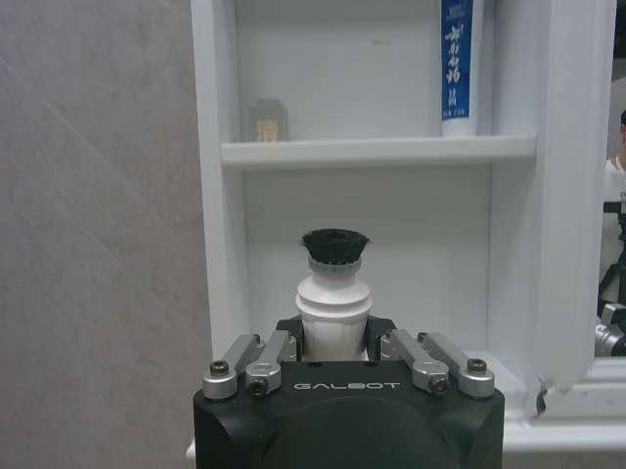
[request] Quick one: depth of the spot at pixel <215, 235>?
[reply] About 0.313 metres.
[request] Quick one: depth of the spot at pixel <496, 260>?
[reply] About 0.391 metres.
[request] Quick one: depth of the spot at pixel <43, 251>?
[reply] About 0.415 metres.
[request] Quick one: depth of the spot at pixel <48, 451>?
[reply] About 0.440 metres.
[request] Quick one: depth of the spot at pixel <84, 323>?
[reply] About 0.423 metres.
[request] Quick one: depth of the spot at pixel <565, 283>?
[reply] About 0.300 metres.
